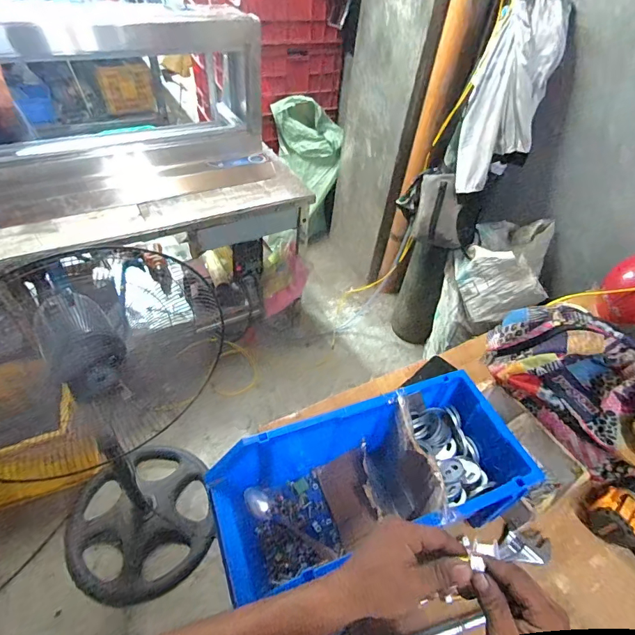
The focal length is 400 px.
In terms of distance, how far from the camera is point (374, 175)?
6.413 ft

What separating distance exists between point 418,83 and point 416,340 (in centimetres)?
111.0

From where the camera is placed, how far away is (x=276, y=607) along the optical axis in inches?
14.98

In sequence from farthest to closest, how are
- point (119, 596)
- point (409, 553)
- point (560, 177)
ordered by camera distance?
point (560, 177) > point (119, 596) > point (409, 553)

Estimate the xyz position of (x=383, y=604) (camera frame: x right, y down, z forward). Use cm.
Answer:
(6.1, 26.2, 36.8)

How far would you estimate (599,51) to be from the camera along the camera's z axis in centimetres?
114.5

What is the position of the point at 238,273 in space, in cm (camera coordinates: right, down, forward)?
(-35.5, -19.9, 181.1)

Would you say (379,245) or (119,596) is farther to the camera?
(379,245)

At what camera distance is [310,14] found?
194.0 cm

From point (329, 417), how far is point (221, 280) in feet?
4.05

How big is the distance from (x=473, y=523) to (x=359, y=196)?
5.718 feet

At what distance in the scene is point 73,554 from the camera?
1.26 metres

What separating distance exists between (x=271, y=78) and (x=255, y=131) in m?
0.74

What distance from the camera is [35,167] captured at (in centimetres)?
131.1

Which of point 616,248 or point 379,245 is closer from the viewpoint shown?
point 616,248

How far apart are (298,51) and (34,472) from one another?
218.6 cm

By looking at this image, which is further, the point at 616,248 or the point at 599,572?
the point at 616,248

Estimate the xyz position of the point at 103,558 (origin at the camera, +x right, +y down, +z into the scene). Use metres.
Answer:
(-0.667, 0.752, 1.257)

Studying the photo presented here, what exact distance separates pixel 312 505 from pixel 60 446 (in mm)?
1170

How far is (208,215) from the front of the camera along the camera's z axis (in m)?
1.39

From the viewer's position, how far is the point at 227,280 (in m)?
1.76

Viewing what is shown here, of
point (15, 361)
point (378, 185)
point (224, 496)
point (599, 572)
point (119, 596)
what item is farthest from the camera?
point (378, 185)

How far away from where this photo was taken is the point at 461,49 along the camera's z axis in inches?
56.92
